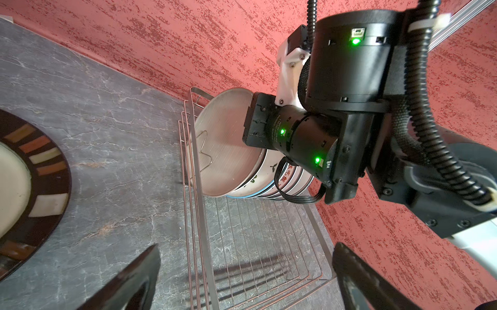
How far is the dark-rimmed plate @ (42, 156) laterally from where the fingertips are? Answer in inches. 10.2 in left
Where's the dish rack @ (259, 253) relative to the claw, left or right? right
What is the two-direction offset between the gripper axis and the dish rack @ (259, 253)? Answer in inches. 1.3 in right, then 11.2 in down
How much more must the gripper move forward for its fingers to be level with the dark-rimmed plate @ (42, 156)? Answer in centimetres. 14.0 cm
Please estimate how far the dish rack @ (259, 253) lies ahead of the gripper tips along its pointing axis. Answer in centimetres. 20.2 cm
